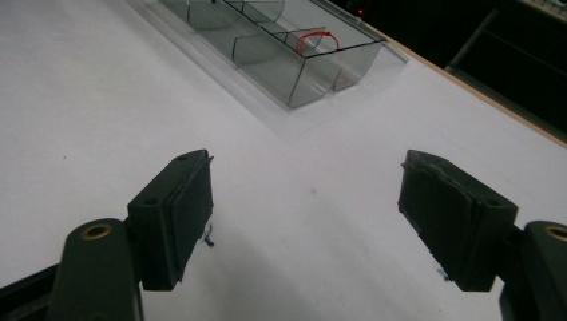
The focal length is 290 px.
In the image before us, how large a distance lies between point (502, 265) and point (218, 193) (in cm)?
11.6

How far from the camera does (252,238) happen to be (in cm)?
13.6

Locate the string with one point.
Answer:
(314, 36)

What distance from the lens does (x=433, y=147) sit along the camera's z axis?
245mm

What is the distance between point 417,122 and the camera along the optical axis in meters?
0.268

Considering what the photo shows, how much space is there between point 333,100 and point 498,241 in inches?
7.58

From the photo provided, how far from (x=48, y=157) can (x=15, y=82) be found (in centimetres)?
6.0

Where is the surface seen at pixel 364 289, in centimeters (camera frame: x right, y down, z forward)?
(3.8, 6.1, 13.6)

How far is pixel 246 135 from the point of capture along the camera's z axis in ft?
0.601

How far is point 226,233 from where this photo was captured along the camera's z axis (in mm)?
134

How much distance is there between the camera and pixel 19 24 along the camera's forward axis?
0.189 metres

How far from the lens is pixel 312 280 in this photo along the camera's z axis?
0.131m

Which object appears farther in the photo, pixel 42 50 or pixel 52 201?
pixel 42 50

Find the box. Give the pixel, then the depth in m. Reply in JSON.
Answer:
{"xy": [268, 56], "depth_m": 0.199}

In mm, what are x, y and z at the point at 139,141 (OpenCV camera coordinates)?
(-76, -10, 154)

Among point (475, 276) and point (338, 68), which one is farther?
point (338, 68)

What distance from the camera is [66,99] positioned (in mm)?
159

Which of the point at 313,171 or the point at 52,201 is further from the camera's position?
the point at 313,171
